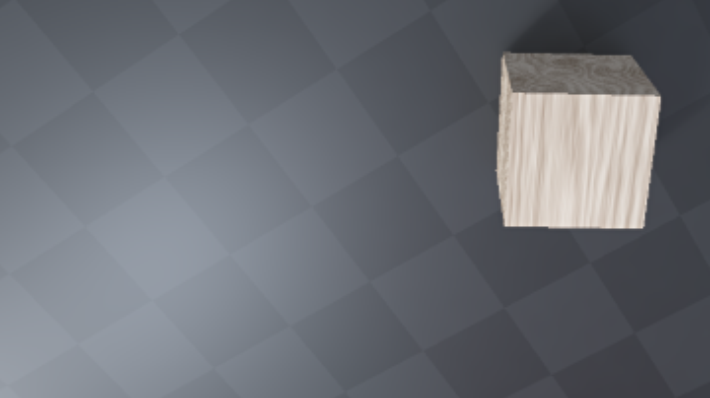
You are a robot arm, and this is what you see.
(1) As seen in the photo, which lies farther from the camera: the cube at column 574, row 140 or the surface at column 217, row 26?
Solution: The farther one is the surface at column 217, row 26.
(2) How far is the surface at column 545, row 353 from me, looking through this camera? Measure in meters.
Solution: About 0.355 m.
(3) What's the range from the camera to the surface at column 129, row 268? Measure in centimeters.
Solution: 35.5 cm, roughly.
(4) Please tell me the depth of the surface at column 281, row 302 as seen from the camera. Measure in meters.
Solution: I'd estimate 0.355 m.
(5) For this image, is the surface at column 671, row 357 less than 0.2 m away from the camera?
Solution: No
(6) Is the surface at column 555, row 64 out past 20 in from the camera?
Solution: No
